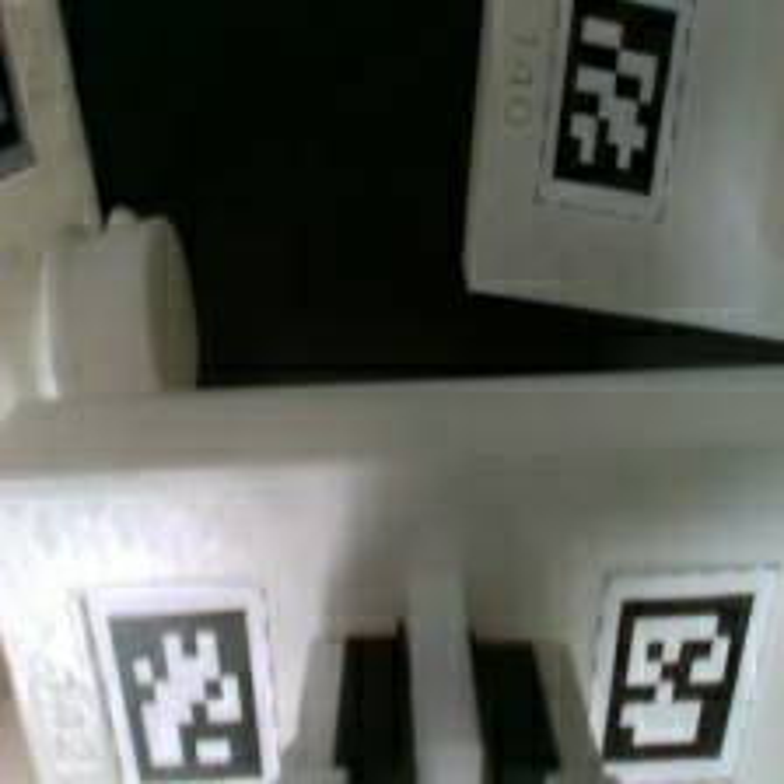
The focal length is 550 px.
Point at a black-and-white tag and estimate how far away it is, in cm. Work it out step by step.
Location: (617, 68)
Edges: (551, 93), (676, 111)
Size in the image = √((676 − 551)² + (111 − 93)²) = 126 px
Real size ≈ 2.4 cm
Distance = focal length × real size / size in the image = 550 × 2.4 / 126 = 10.5 cm
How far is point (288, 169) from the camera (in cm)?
12.1
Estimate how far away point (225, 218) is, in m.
0.123
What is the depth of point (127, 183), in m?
0.121
